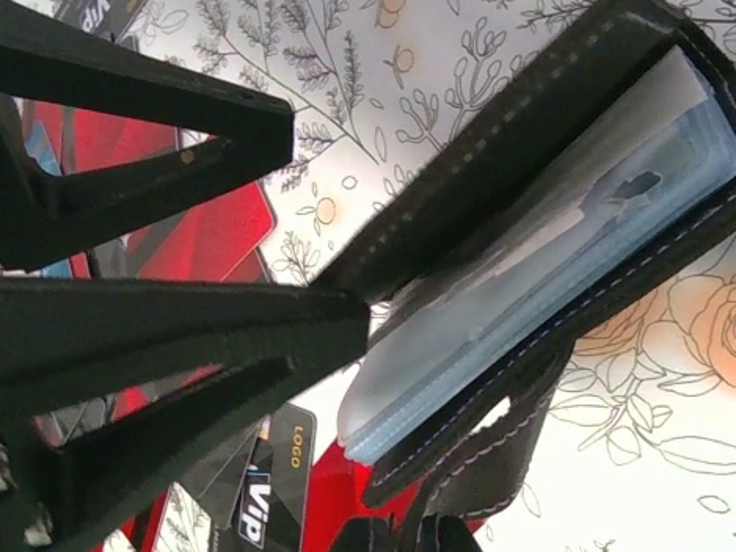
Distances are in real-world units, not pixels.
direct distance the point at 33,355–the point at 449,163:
65 mm
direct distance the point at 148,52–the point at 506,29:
183 mm
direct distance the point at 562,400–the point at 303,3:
160 mm
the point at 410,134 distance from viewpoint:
205 mm
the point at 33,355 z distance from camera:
89 mm
